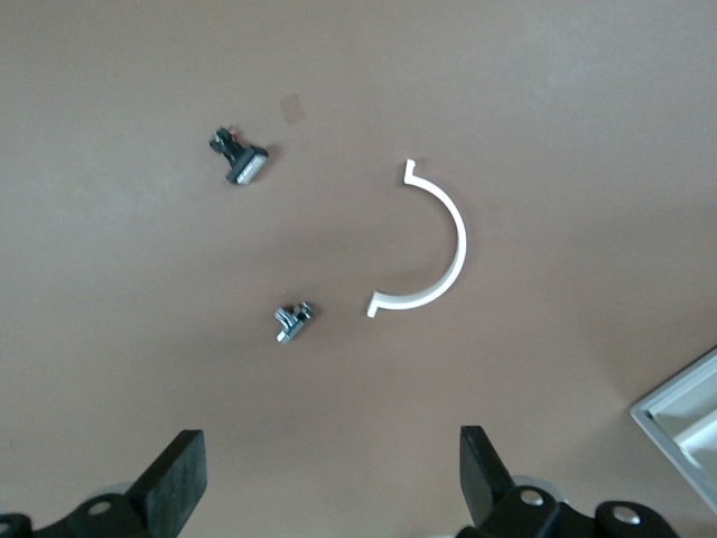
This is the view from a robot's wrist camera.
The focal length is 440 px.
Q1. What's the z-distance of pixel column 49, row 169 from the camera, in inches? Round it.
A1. Estimated at 22 in.

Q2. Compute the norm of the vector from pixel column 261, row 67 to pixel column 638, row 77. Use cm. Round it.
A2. I'd say 41 cm.

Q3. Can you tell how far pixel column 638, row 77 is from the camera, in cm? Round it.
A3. 45 cm from the camera.

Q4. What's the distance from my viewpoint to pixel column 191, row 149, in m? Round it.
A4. It's roughly 0.53 m from the lens.

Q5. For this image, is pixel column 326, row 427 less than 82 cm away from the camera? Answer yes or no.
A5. yes

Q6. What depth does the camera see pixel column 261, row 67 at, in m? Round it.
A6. Maybe 0.49 m.

